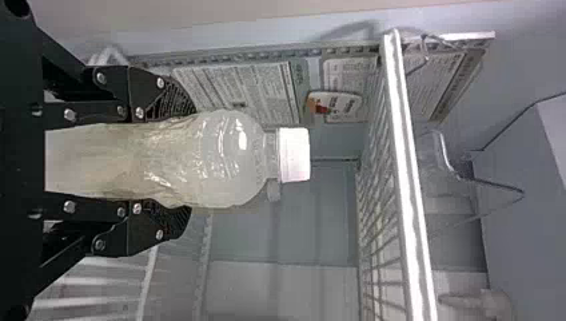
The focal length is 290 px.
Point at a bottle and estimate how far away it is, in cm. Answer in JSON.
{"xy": [200, 159], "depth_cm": 14.3}
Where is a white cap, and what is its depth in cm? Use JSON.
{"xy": [294, 143], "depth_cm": 16.1}
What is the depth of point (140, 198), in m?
0.145
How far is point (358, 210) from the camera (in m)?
0.520
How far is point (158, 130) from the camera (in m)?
0.143
